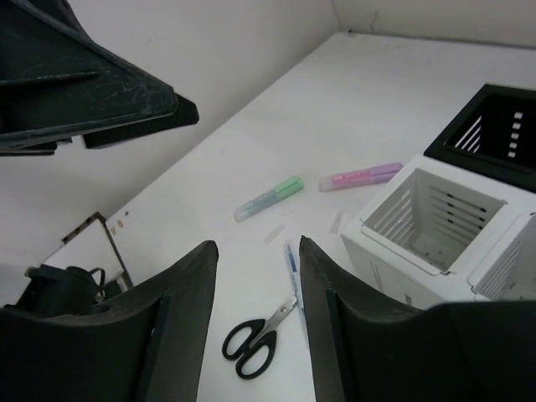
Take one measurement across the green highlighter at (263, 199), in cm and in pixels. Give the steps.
Real size ≈ 12.1 cm
Opposite edges: (234, 215), (302, 180)
Apparent size = sqrt((302 - 234)^2 + (215 - 180)^2) = 76 px
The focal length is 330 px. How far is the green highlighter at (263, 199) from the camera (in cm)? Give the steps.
Distance from the camera = focal length * real size / apparent size = 330 * 12.1 / 76 = 52.5 cm
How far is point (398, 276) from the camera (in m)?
0.247
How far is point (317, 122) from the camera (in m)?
0.604
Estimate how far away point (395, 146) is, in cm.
49.2
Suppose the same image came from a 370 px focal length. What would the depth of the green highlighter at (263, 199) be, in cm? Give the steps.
Distance from the camera = focal length * real size / apparent size = 370 * 12.1 / 76 = 58.9 cm
